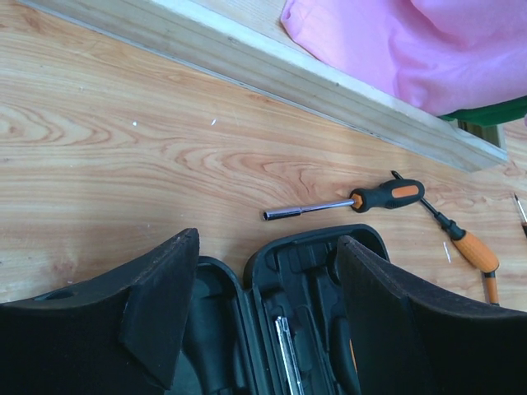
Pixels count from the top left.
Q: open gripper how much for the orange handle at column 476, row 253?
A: 2.8 centimeters
